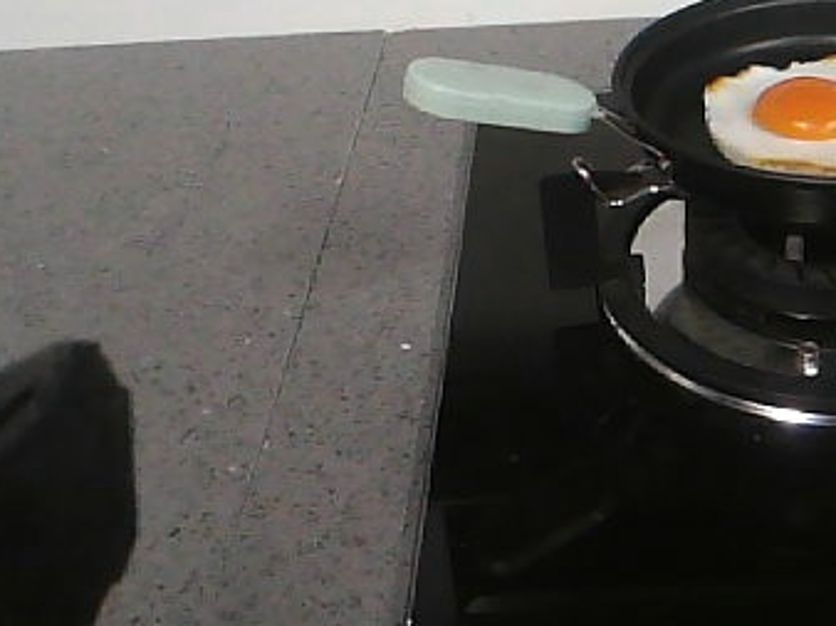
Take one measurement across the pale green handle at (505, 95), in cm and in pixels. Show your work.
Real size ~ 6.4 cm
Edges: (403, 82), (594, 108)
Size in pixels = sqrt((594 - 403)**2 + (108 - 82)**2) = 193 px
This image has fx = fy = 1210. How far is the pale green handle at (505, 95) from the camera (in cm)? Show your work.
Distance = focal length * real size / size in pixels = 1210 * 6.4 / 193 = 40.1 cm
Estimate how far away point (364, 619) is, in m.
0.356
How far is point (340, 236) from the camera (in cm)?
53.2
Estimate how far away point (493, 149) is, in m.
0.589
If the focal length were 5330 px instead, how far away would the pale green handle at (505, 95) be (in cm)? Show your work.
Distance = focal length * real size / size in pixels = 5330 * 6.4 / 193 = 176.7 cm
